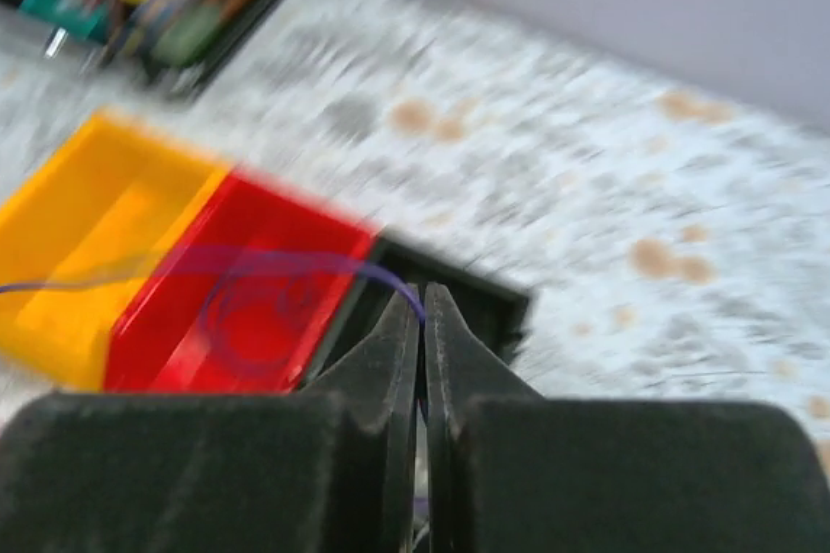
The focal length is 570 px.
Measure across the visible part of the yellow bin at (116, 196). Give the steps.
Actual size ≈ 17.8 cm
Opposite edges: (9, 355), (141, 129)
Size in the image = √((141 - 9)² + (355 - 129)²) = 262 px
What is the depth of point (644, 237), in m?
0.52
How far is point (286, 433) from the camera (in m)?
0.03
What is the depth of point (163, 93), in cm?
54.1
